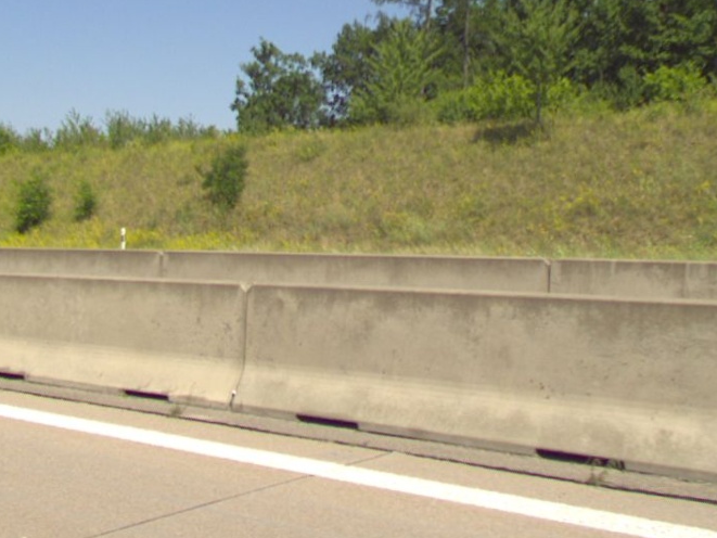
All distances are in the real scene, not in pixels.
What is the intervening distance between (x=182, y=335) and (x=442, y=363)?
2.56 meters

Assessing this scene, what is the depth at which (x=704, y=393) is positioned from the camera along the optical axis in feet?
21.3

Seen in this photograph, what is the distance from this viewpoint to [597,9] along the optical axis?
6295 cm

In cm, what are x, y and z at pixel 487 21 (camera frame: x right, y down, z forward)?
(900, -1694, 7631)

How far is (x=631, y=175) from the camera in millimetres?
35846

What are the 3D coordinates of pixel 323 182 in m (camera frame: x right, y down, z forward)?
(-1.48, -3.41, 43.95)

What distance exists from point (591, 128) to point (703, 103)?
4.04m

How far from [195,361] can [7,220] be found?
47.8 meters

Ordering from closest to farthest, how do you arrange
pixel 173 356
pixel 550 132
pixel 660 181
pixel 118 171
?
pixel 173 356
pixel 660 181
pixel 550 132
pixel 118 171

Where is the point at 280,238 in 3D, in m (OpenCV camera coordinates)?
(-3.02, -1.16, 41.21)

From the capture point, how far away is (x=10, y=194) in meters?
57.2

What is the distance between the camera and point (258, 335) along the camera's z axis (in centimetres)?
860

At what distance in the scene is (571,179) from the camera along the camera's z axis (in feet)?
122

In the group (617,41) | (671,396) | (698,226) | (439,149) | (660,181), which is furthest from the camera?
(617,41)

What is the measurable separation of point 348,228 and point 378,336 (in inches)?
1250

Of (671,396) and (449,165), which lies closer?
(671,396)

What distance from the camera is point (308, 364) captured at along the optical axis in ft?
27.1

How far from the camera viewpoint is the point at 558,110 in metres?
44.6

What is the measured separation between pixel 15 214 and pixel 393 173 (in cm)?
2201

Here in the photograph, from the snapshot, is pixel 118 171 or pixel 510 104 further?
pixel 118 171

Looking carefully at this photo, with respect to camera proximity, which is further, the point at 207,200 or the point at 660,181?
the point at 207,200

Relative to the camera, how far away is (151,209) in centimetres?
4836

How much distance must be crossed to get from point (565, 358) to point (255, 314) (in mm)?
2698
